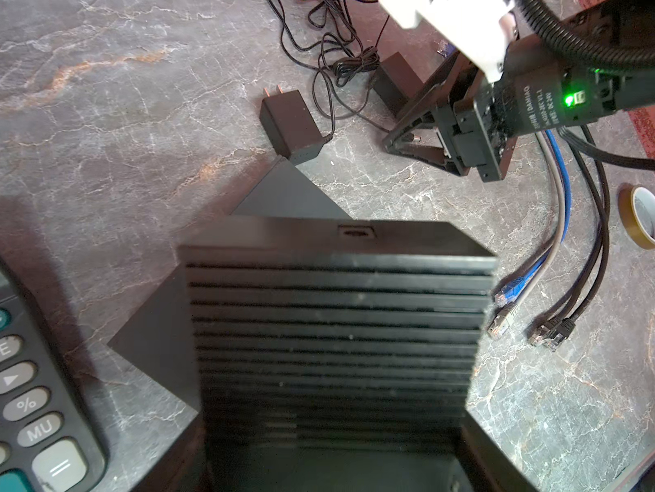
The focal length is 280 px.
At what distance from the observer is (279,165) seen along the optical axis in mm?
213

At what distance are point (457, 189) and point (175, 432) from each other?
1.065 feet

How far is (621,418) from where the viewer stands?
31.7 cm

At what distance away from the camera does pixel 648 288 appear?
0.395 meters

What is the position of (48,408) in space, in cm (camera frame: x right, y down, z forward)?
(-14.5, 7.9, 14.4)

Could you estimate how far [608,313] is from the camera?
0.351 metres

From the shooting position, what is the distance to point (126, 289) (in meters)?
0.183

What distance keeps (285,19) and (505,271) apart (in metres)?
0.341

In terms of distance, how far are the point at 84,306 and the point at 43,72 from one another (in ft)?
0.523

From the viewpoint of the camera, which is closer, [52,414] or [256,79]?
[52,414]

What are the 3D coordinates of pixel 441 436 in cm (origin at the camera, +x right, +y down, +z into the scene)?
(2.7, 4.2, 6.5)

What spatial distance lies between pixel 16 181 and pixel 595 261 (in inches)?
23.00

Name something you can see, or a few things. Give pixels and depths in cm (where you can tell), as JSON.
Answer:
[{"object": "small port", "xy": [356, 232]}, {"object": "switch", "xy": [337, 306]}, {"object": "tape roll", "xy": [644, 217], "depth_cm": 42.4}]

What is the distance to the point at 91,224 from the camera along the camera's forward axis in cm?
18.5

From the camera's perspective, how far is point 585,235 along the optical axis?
1.224 feet

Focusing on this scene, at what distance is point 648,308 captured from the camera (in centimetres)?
38.3

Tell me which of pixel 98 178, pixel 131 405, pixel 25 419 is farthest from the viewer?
pixel 98 178

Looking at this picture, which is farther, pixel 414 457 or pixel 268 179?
pixel 268 179
